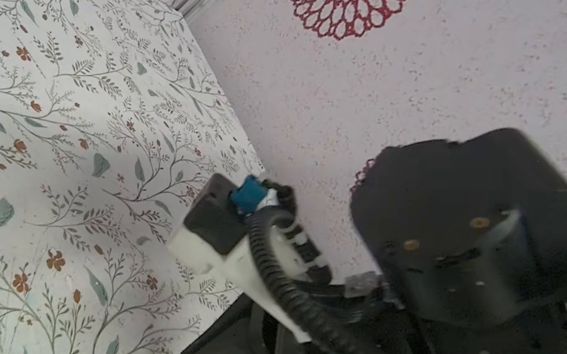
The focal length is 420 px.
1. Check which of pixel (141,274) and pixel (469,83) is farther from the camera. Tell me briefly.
Looks like pixel (469,83).
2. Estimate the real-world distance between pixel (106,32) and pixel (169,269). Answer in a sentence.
I get 320mm.
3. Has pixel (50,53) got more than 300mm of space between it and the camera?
Yes
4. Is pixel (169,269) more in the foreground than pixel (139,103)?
Yes
